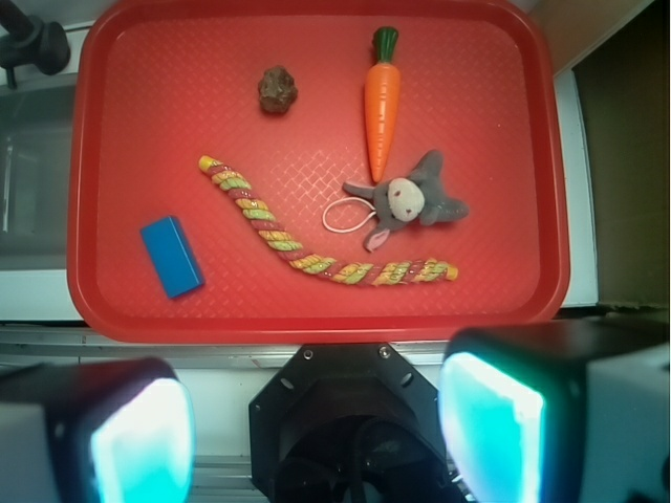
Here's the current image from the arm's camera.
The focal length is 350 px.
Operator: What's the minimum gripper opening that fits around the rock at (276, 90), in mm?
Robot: 33 mm
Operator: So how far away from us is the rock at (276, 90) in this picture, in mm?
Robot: 285 mm
